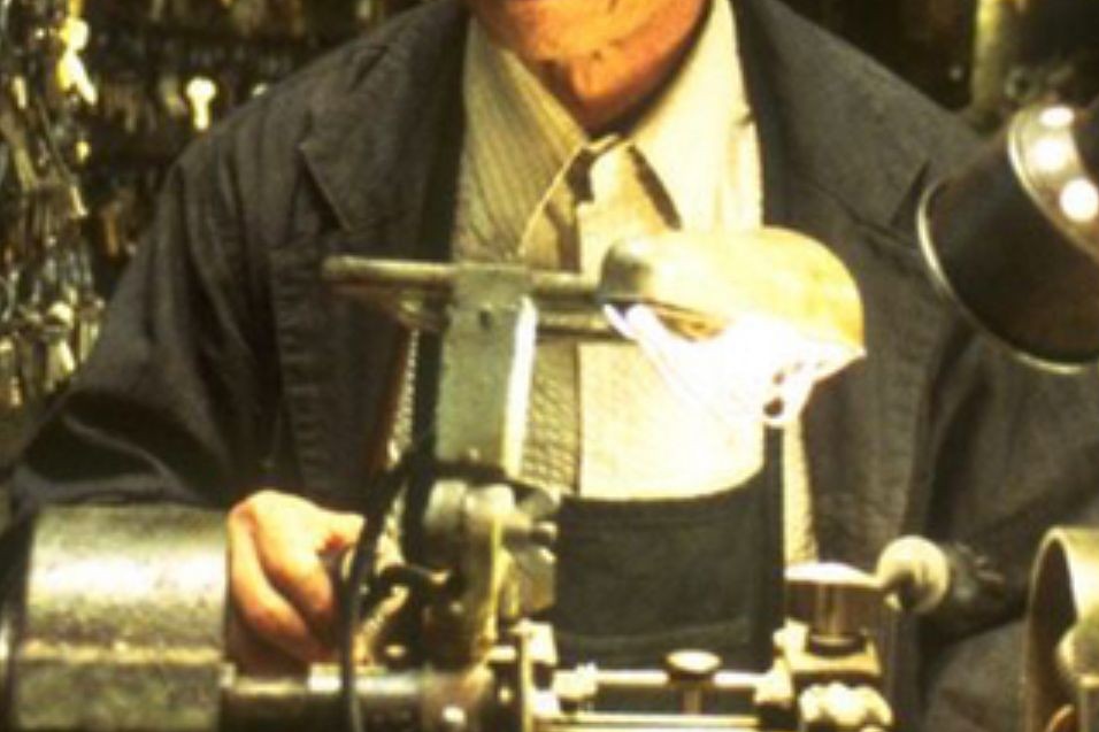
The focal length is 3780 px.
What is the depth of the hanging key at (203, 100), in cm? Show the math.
Edges: (207, 77), (196, 131)
Actual span ≈ 3.1 cm
Span in pixels = √((207 − 196)² + (131 − 77)²) = 55 px
Depth = focal length × actual span / span in pixels = 3780 × 3.1 / 55 = 213.1 cm
